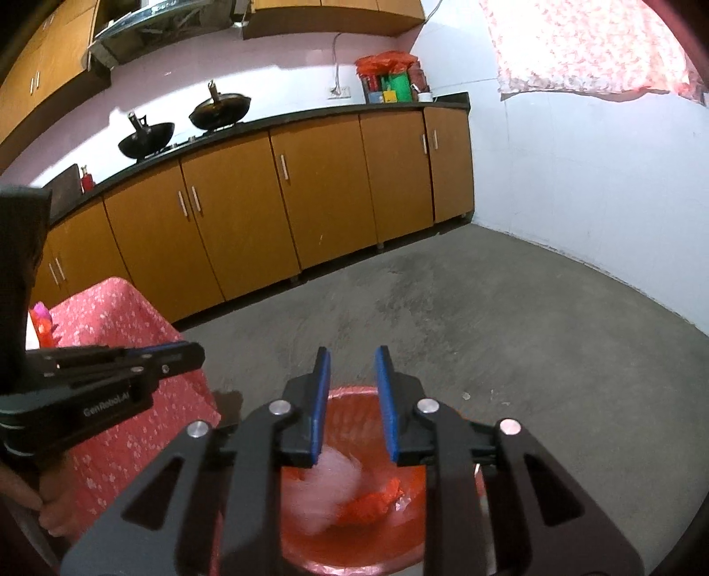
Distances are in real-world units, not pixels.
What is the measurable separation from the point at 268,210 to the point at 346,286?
0.471 m

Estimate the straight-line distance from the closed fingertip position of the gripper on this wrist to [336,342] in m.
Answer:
0.780

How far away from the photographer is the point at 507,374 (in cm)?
63.5

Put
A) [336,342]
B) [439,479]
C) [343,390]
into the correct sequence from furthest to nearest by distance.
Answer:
[336,342] → [343,390] → [439,479]

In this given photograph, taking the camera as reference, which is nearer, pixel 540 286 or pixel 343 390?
pixel 343 390

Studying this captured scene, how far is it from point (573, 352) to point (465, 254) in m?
0.762

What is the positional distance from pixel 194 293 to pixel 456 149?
155.2 cm

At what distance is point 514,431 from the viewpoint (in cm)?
6.0

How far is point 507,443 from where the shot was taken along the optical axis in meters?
0.056

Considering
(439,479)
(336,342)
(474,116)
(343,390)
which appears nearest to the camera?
(439,479)

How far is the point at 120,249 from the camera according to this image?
801mm

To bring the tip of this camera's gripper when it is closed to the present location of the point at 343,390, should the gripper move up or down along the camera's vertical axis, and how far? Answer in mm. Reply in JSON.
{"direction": "down", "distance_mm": 113}

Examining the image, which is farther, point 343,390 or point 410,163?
point 410,163

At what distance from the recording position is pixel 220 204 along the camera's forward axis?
951 millimetres

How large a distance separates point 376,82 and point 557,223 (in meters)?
1.361

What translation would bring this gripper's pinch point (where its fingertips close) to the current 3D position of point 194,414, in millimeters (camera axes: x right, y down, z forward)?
(-329, 222, 319)

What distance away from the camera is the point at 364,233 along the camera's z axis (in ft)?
4.293

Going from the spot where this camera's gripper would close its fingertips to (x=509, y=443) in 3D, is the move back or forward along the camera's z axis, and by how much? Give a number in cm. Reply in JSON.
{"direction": "back", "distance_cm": 7.3}

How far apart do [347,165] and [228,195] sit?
20.76 inches

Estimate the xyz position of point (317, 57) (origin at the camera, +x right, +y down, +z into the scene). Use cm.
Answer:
(-22.6, -148.9, 126.2)

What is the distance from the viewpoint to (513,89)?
923mm

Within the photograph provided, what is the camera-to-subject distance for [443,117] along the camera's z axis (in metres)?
1.210

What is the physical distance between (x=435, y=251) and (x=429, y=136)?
0.618m

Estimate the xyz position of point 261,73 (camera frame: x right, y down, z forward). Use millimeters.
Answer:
(-551, -1295, 1178)

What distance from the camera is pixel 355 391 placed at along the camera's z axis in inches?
15.07

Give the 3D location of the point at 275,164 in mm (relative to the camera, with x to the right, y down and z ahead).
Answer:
(-313, -509, 989)

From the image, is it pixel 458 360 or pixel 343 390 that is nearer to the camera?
pixel 343 390
